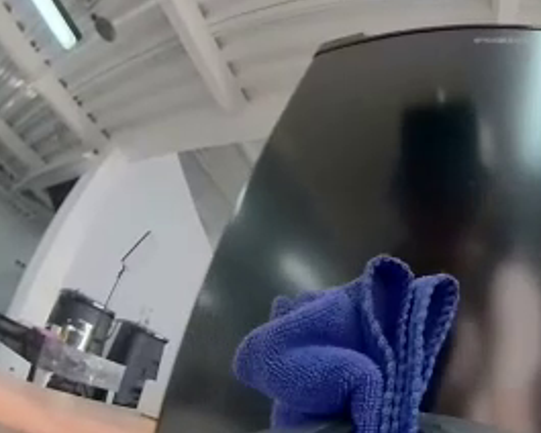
front-most of the spot at pixel 109,387, the spot at pixel 250,90 ... spot at pixel 109,387
measured depth of the spot at pixel 290,70 (m) ... 2.32
more distant of the spot at pixel 372,219 / the spot at pixel 141,15 ... spot at pixel 141,15
distance to the spot at pixel 215,11 minus distance to the spot at pixel 288,233 (m) ... 1.91
dist the spot at pixel 250,90 to the spot at pixel 372,219 (m) ... 2.63
